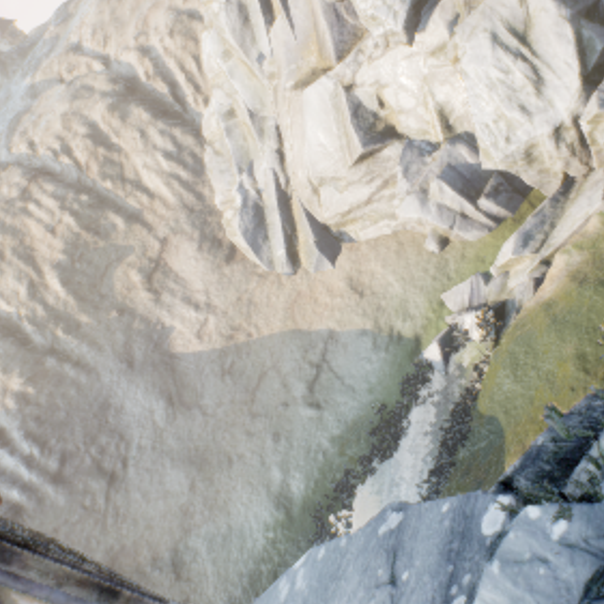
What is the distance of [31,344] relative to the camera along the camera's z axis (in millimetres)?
39297

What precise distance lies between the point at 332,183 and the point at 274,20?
819 centimetres

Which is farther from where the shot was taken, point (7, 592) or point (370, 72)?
point (370, 72)

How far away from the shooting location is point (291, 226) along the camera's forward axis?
105 ft

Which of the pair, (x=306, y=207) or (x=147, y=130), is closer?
(x=306, y=207)

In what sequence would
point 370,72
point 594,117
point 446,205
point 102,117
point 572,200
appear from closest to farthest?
point 594,117
point 572,200
point 446,205
point 370,72
point 102,117

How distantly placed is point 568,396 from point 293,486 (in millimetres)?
11846

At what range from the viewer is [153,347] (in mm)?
34926

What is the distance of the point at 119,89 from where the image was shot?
45720 millimetres

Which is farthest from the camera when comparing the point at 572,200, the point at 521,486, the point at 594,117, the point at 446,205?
the point at 446,205

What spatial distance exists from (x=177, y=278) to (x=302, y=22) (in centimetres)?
1436

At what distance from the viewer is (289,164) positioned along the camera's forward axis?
31.6m

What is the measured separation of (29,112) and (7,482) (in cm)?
3156

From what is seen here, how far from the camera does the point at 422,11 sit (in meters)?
25.1

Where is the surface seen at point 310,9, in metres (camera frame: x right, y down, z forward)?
(0.41, -12.81, 29.14)

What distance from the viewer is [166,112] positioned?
42.2m

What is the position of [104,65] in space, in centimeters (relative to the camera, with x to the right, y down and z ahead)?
(-1434, -1743, 4995)

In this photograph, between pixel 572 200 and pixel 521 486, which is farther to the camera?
pixel 572 200

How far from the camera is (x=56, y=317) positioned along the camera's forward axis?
38855 mm

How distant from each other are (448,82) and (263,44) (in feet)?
34.5

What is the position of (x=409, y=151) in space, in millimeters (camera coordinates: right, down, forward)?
(4244, -5963, 26362)

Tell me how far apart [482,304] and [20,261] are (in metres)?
30.5

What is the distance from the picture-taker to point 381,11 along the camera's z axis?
2538 cm
